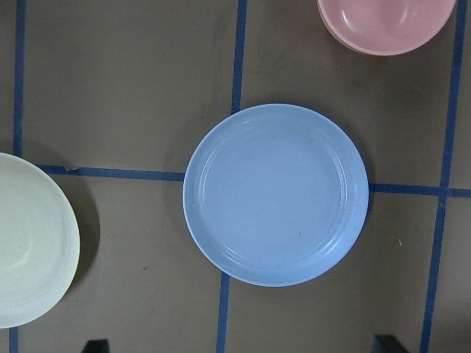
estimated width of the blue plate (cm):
20.2
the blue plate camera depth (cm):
48.3
